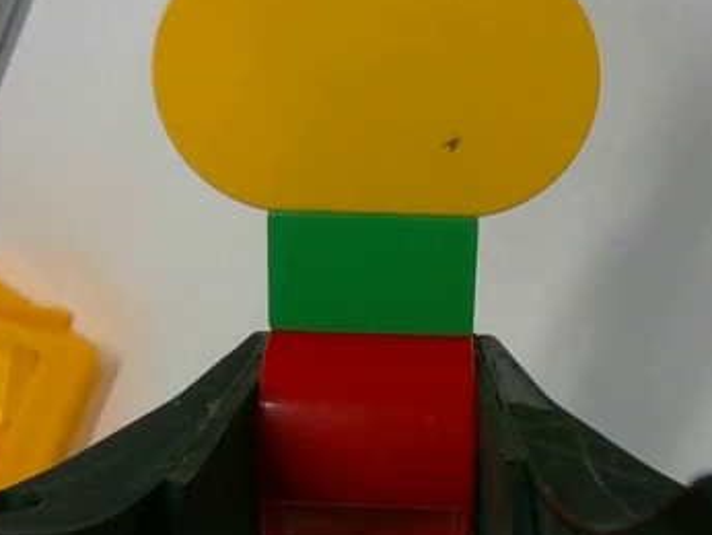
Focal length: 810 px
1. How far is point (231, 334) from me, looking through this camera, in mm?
451
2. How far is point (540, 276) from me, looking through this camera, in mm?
363
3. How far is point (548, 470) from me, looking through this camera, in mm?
82
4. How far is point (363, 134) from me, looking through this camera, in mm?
112
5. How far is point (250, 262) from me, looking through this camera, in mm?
448
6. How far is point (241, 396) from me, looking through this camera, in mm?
113
